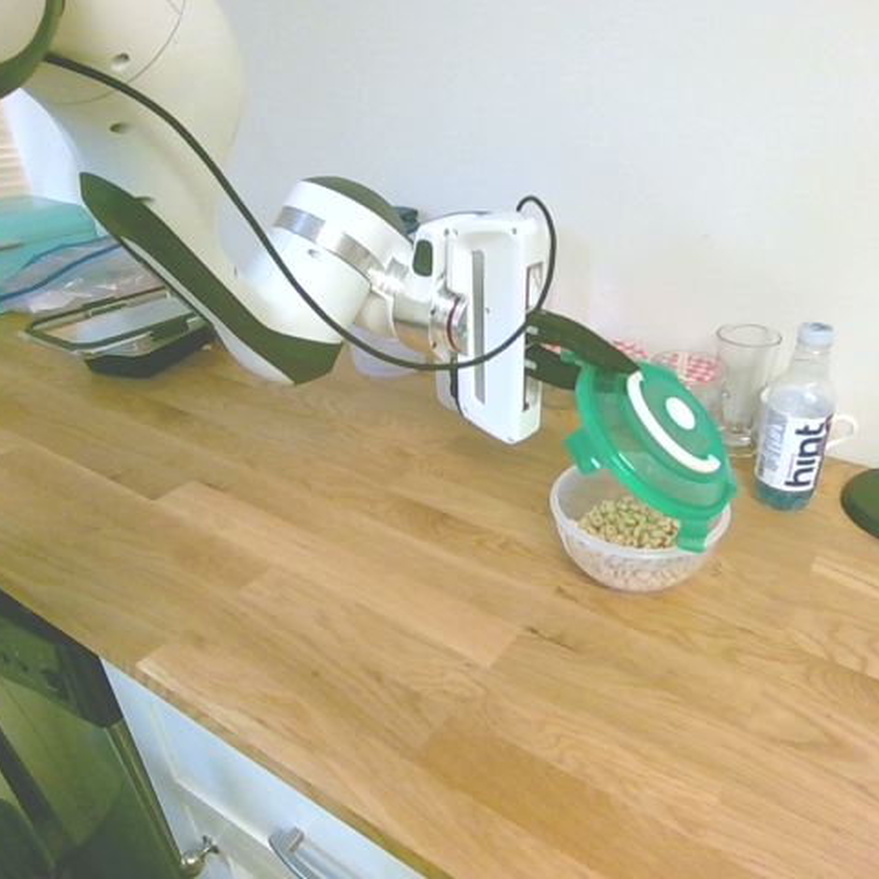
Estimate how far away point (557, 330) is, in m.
0.57
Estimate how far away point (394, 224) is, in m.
0.61
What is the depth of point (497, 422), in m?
0.64
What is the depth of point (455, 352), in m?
0.64
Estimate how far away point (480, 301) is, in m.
0.60
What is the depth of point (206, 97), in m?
0.39
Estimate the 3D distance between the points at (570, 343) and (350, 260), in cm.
19.2
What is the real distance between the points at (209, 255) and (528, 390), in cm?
28.3
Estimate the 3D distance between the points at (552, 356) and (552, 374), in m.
0.01
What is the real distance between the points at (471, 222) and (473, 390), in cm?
15.6
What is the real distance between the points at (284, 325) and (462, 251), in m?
0.15
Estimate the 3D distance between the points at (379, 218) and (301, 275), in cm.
8.3
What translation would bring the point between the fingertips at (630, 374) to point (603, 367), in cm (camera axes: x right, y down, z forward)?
-2.2, -0.6, -0.1
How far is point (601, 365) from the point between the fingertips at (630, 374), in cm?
2.4
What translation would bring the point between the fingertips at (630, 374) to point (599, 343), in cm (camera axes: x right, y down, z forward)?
-2.3, -2.6, 0.9
